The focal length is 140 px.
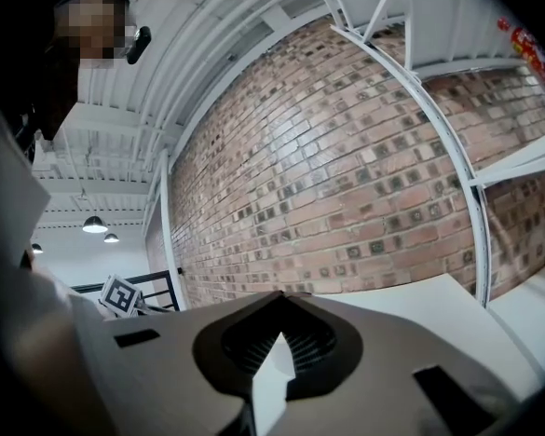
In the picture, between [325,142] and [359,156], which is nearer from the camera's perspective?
[359,156]

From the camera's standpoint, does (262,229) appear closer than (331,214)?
No

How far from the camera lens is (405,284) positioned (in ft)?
1.048

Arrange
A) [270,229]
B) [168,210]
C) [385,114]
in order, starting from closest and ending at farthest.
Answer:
1. [385,114]
2. [270,229]
3. [168,210]

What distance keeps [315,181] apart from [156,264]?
12.319 ft

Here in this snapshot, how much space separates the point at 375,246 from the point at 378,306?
7.43 inches

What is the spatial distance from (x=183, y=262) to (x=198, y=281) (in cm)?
46.1

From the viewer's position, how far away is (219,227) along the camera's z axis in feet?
3.083

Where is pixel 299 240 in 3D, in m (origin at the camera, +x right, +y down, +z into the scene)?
(0.111, 0.095, 0.569)

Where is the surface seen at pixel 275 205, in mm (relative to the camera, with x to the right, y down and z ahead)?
(13, -58, 645)

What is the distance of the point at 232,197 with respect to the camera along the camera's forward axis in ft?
2.766

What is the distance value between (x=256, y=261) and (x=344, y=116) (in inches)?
30.45

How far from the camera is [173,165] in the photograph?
1743 millimetres

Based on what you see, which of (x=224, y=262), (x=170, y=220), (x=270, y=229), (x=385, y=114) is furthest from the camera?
(x=170, y=220)

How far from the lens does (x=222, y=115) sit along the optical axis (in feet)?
3.145

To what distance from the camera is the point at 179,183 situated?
5.008ft

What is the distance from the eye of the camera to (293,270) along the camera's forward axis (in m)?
0.586

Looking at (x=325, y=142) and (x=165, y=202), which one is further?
(x=165, y=202)

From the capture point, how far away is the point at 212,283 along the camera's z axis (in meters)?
1.042

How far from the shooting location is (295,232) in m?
0.579

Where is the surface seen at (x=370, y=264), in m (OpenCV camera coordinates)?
(0.330, 0.156, 0.400)

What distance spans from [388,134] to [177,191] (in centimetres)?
198.4

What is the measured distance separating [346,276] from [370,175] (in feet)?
1.199
